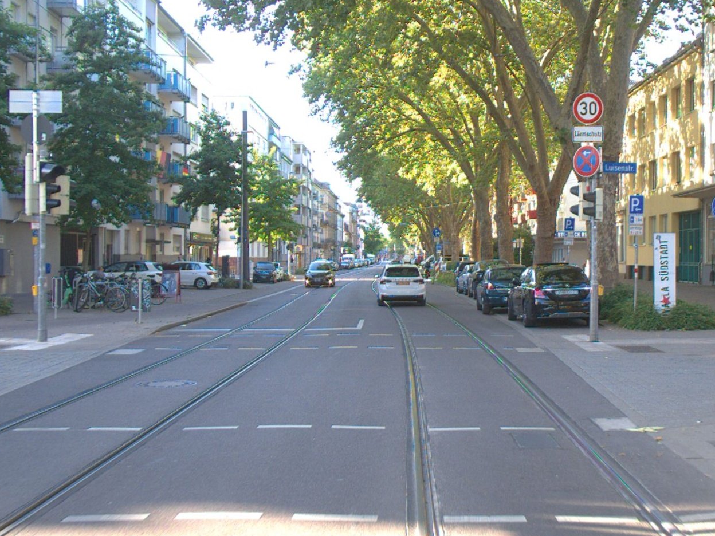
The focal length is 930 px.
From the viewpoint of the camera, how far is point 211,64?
77725 millimetres

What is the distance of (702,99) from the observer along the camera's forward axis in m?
48.2

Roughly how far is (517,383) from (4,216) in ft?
101

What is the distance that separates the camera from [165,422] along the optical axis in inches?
371

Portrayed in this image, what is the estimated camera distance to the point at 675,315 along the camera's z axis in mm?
20537

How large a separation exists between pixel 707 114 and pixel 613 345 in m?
34.8

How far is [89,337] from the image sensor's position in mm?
19917

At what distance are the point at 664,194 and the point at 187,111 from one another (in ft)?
114

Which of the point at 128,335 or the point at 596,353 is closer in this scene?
the point at 596,353

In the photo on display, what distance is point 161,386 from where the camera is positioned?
11985 mm

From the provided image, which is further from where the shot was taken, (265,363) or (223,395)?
(265,363)

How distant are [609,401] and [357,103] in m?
49.0

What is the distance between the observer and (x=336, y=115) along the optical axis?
70.1 metres

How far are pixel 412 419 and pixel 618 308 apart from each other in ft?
47.0

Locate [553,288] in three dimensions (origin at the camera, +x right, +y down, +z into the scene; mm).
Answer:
(4563, 449, 21346)

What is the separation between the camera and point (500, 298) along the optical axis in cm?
2761

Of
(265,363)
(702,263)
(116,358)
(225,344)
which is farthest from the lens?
(702,263)

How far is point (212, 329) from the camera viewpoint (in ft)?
72.0

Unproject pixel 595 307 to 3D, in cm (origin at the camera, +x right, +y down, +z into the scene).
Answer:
(557, 88, 2129)

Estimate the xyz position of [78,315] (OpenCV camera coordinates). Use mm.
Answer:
(-7860, 1269, 26925)

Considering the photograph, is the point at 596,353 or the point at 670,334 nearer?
the point at 596,353

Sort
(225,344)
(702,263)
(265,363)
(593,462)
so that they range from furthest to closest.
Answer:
(702,263)
(225,344)
(265,363)
(593,462)

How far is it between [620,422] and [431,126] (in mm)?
53159
